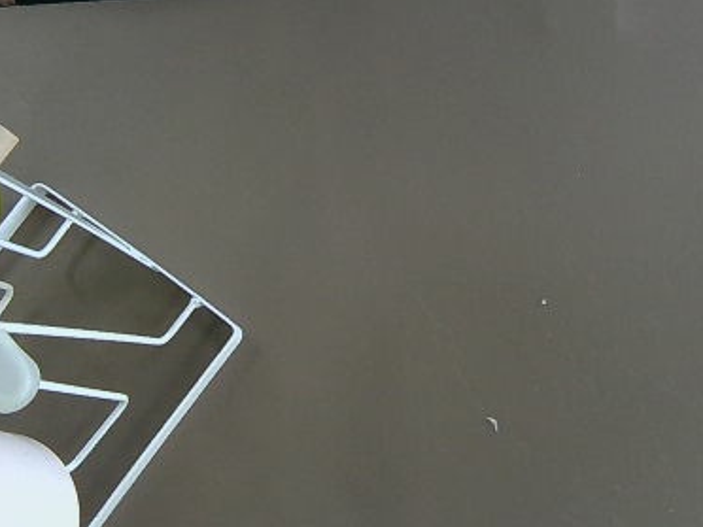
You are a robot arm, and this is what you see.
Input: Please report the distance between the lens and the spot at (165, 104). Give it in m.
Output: Looks like 0.459 meters.
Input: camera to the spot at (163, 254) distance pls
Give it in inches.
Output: That's 17.5 inches.
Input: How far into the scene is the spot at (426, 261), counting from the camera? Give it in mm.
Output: Somewhere near 434 millimeters.
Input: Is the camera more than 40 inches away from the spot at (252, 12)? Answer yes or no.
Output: No.
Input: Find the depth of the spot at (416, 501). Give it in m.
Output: The camera is 0.413 meters from the spot at (416, 501).
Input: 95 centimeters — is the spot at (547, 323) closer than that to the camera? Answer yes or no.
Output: Yes.
